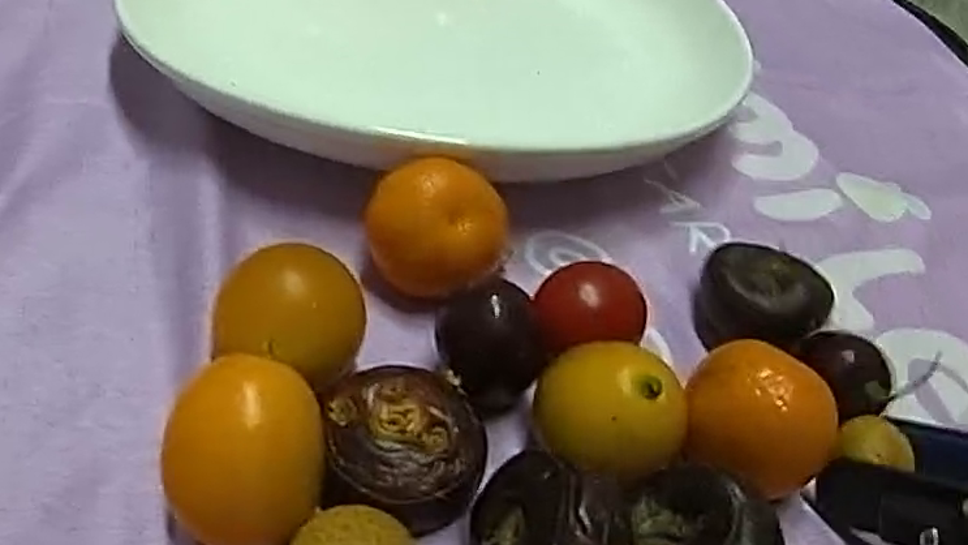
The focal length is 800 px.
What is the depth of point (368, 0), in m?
0.324
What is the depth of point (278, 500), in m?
0.154
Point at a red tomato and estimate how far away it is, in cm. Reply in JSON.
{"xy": [584, 303], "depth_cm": 19.8}
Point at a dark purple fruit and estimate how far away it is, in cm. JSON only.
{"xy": [490, 343], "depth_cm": 18.6}
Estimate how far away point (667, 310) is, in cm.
23.2
